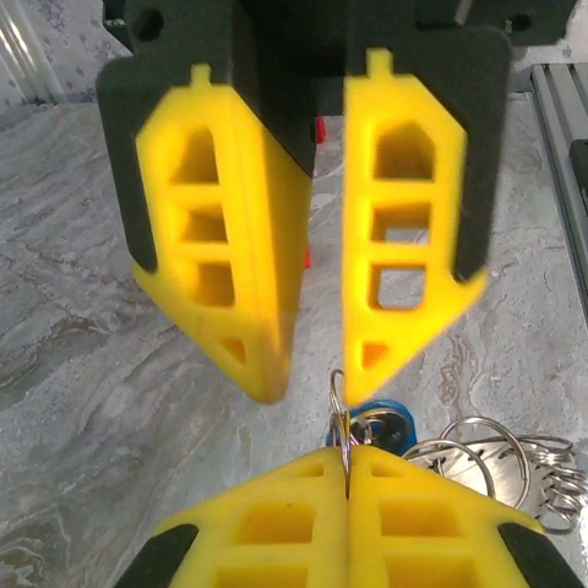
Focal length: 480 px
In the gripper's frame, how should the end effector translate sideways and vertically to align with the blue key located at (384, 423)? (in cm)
Right by 2 cm and down by 9 cm.
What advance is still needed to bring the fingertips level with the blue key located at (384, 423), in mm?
122 mm.
